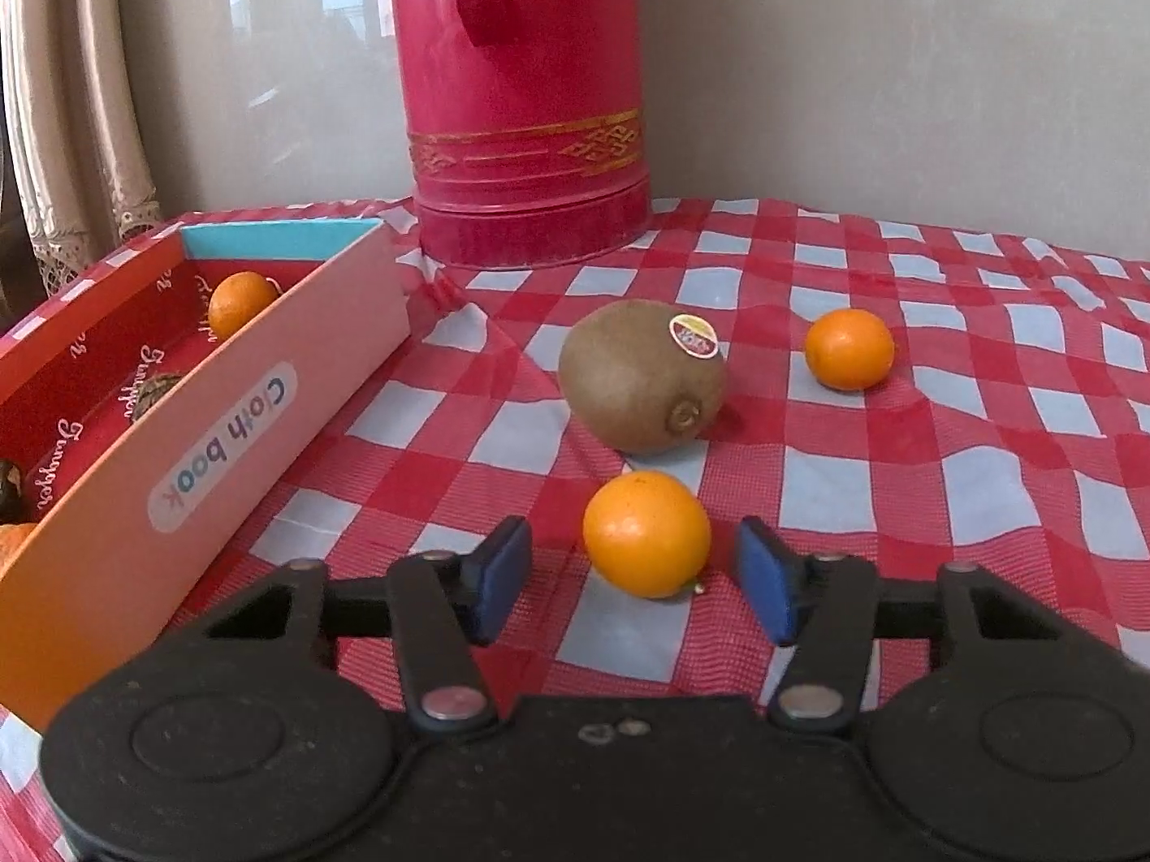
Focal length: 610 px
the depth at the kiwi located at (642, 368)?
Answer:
about 7.4 in
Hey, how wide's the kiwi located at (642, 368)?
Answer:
about 2.1 in
